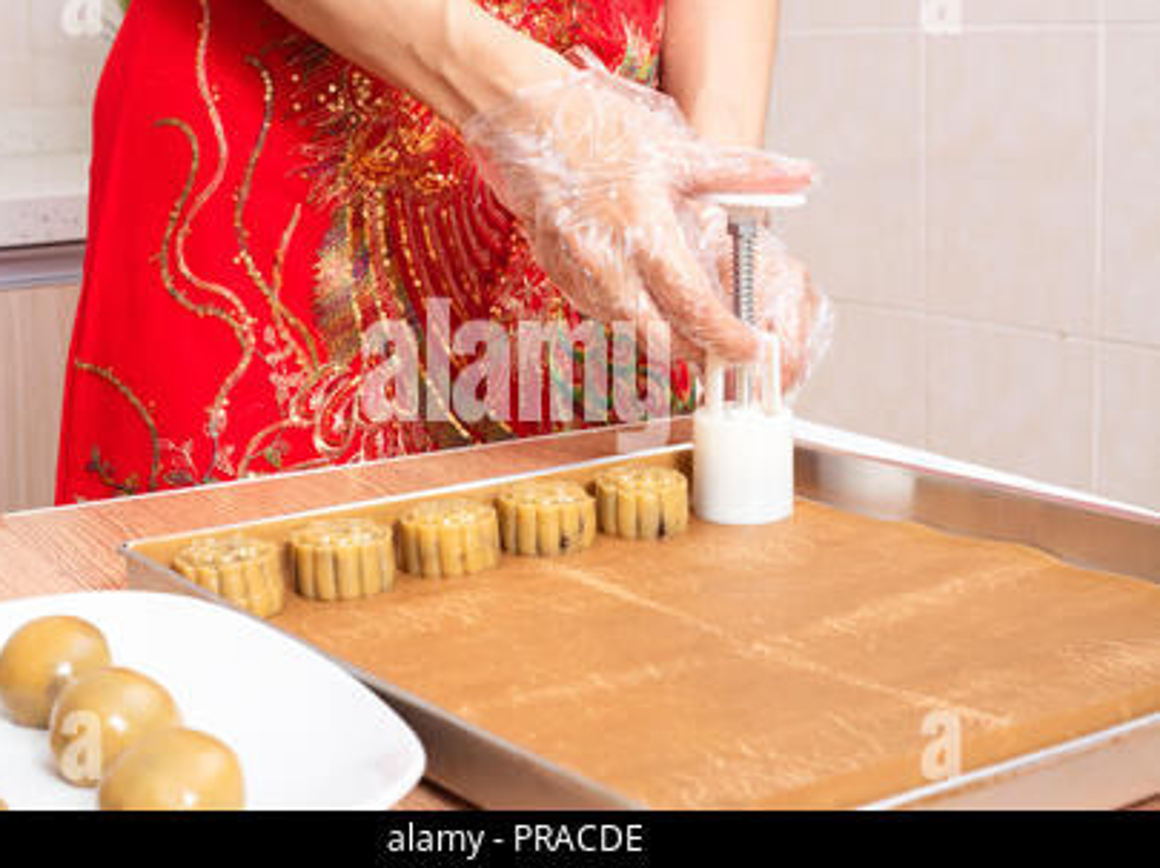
### From the camera, how far is pixel 631,577? Reply in plain English.
The z-distance from the camera to pixel 631,577 is 3.8 ft.

### From the camera, how far is the transparent plastic glove at 622,204? Reply in plain English.
The z-distance from the camera to the transparent plastic glove at 622,204 is 4.2 ft.

### From the camera, how far is the golden baked mooncake at 236,571? Reply in plain English.
The z-distance from the camera to the golden baked mooncake at 236,571 is 3.7 ft.

### From the camera, how far is pixel 282,216? Reply in plain English.
The z-distance from the camera to pixel 282,216 is 4.7 ft.

### From the camera, how far is the mold plunger? Reply in plain English.
The z-distance from the camera to the mold plunger is 4.2 ft.

### From the camera, how far is pixel 482,270? Reply in plain English.
The z-distance from the camera to pixel 482,270 is 4.9 ft.

### please estimate depth for pixel 282,370
Reply in plain English.
Pixel 282,370 sits 4.7 ft from the camera.

### I'd like to know the distance between the mold plunger at 754,408 and pixel 482,270. Reply in plain English.
The distance from the mold plunger at 754,408 to pixel 482,270 is 0.9 ft.

